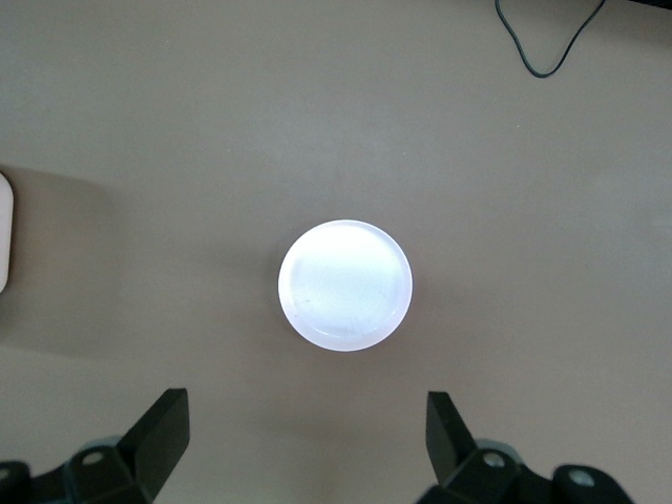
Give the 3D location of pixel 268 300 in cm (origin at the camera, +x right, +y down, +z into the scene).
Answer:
(-10.1, 6.8, 58.3)

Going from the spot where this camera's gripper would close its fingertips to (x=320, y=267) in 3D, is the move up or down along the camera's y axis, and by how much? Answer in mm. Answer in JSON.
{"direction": "up", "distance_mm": 41}

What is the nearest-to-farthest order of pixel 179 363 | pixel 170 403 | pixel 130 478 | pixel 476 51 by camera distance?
pixel 130 478 < pixel 170 403 < pixel 476 51 < pixel 179 363

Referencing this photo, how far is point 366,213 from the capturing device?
0.57 metres

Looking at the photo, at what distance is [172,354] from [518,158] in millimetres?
566

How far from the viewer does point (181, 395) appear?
147 mm

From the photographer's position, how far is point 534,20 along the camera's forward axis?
1.748 ft

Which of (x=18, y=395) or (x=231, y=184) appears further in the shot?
(x=18, y=395)

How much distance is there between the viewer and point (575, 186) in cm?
56.3

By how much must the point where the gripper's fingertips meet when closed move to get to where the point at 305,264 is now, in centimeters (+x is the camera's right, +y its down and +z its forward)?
(-3.6, -4.5, 40.5)

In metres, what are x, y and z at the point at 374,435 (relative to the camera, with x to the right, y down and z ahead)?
(0.054, 0.274, 0.610)

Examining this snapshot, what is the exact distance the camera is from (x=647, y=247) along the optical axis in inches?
22.62

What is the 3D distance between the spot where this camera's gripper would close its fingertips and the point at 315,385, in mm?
457

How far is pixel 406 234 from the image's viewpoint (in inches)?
22.48

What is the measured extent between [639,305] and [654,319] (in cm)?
3.2

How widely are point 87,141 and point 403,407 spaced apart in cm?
58.8

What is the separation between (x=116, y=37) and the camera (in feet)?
1.75

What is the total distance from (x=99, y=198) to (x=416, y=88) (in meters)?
0.46

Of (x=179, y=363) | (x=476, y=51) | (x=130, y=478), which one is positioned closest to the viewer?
(x=130, y=478)

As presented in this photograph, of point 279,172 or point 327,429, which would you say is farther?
point 327,429

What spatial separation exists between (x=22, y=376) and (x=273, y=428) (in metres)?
0.38

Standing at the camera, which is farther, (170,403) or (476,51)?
(476,51)

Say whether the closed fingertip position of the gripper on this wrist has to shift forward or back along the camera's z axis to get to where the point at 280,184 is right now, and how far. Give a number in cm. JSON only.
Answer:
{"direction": "forward", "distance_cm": 39.7}

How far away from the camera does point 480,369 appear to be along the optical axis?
0.60 m

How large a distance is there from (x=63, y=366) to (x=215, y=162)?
379 millimetres

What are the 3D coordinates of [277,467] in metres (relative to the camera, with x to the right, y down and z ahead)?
(-0.093, 0.327, 0.617)

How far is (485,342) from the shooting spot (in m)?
0.59
